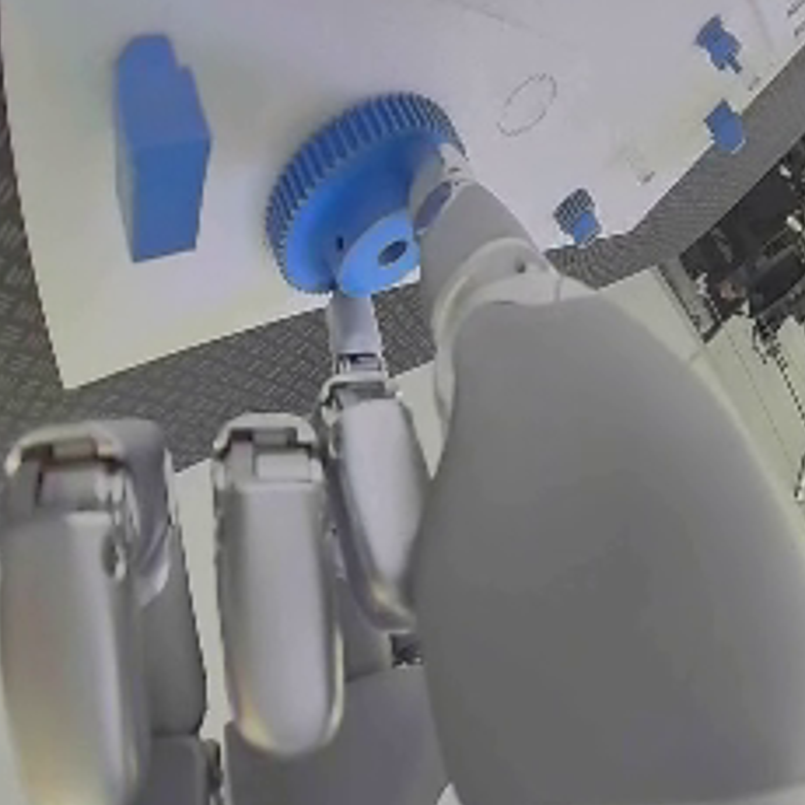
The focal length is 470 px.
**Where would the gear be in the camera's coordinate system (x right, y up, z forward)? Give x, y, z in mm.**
(-29, 40, 123)

